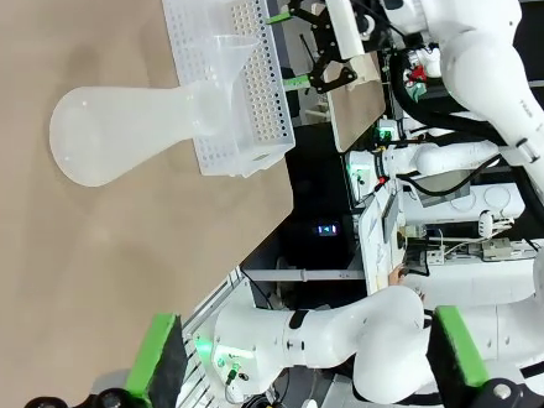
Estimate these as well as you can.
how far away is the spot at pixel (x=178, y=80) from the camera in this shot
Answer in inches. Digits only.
23.8

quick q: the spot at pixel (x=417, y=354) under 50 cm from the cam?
No

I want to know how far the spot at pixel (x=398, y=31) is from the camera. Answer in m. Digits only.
0.512

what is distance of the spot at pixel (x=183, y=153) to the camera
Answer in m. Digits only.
0.607

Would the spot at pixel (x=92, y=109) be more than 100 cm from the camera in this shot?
No

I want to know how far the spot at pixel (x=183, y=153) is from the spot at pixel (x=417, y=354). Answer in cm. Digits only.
47.3

